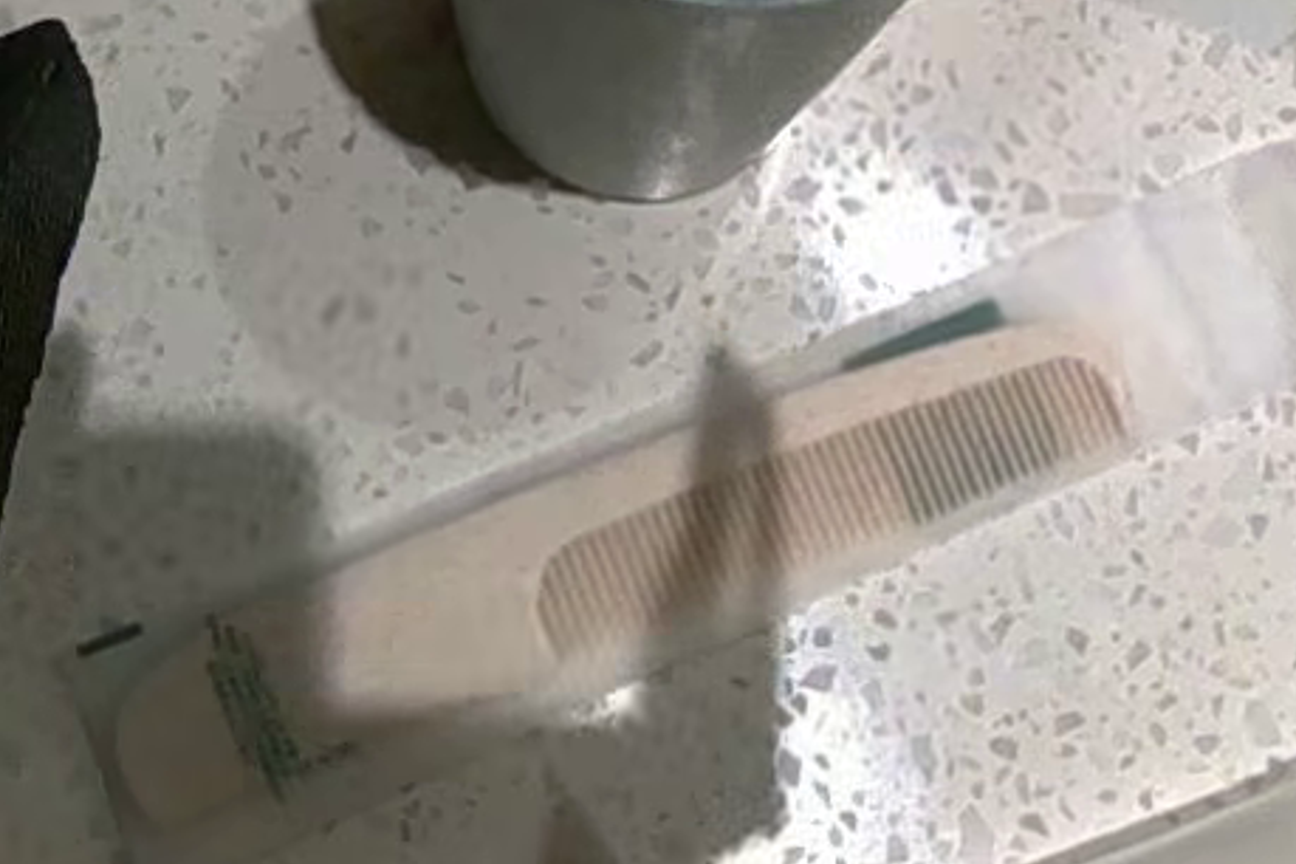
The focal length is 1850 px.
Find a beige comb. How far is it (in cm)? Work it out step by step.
Pixel: (633, 557)
Edges: (116, 761), (1113, 372)
Apparent size = √((1113 - 116)² + (761 - 372)²) = 1070 px
True size ≈ 16.8 cm
Distance from the camera = focal length · true size / apparent size = 1850 · 16.8 / 1070 = 29.0 cm
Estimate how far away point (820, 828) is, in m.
0.28
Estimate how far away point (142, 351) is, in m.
0.30
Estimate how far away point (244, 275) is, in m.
0.30
